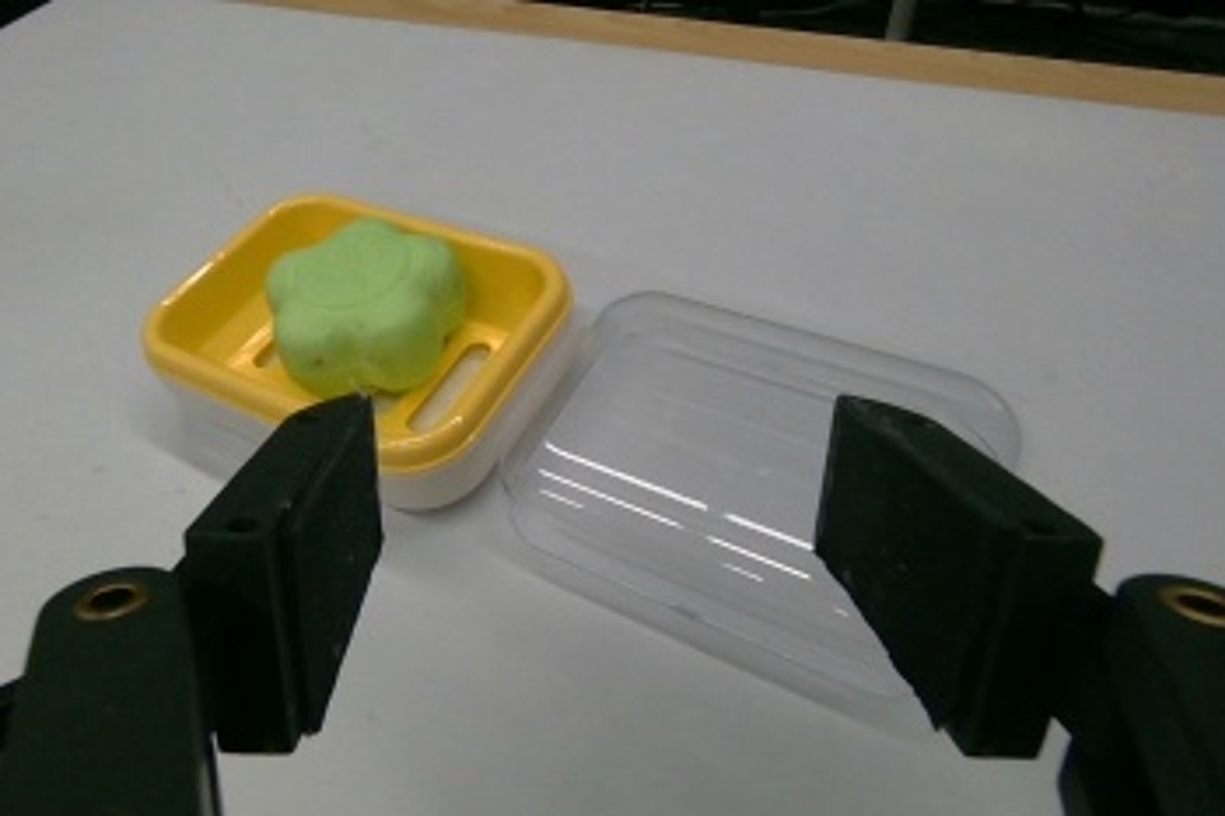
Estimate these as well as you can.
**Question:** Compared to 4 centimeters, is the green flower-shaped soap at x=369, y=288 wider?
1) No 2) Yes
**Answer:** 2

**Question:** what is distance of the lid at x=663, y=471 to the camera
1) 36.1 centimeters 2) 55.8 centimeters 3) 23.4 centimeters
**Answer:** 3

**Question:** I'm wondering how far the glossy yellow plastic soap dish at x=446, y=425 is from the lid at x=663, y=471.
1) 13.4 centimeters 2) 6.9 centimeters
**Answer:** 2

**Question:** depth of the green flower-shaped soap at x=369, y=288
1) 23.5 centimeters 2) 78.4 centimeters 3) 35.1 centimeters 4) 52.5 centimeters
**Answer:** 1

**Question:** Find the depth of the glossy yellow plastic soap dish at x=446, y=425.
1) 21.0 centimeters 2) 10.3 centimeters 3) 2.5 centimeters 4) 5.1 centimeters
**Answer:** 1

